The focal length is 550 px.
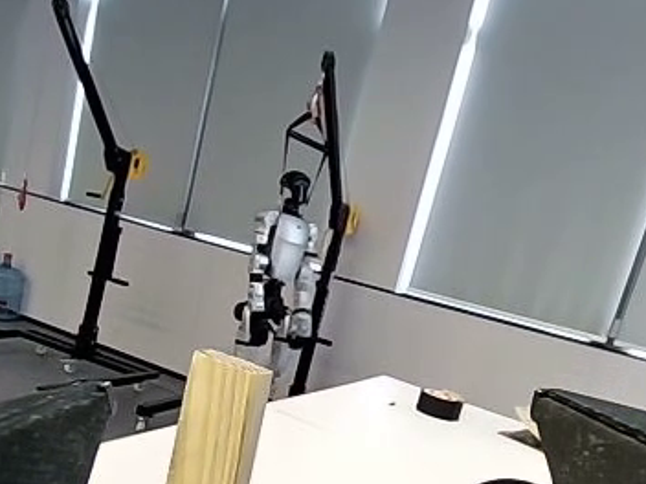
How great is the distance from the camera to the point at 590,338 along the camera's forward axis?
7.833ft

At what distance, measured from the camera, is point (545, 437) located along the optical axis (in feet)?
0.295

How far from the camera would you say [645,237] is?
2.348m

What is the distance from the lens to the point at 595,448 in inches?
2.92

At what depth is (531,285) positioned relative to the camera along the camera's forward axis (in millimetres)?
2516

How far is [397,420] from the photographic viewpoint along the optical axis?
106.3 cm

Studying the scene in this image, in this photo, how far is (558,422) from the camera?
0.086 metres

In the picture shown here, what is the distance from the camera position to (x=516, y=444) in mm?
1118

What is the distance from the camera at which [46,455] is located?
73 millimetres
